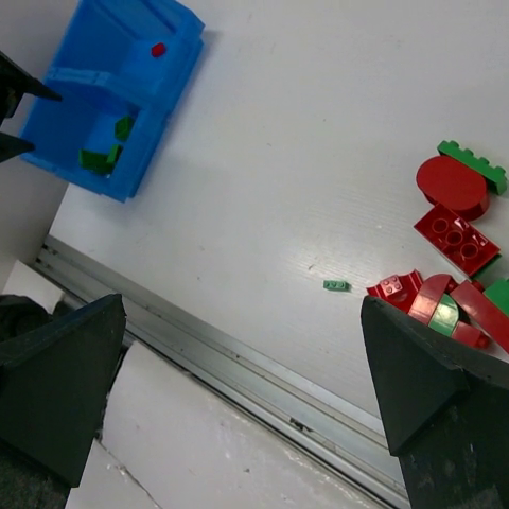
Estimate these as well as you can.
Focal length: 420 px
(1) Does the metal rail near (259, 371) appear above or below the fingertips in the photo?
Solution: below
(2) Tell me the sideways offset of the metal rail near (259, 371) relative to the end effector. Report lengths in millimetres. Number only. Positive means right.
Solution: 7
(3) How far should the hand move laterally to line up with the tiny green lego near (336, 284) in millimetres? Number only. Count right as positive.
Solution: 86
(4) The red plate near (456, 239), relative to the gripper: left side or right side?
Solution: right
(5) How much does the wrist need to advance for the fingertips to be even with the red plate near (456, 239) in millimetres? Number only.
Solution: 149
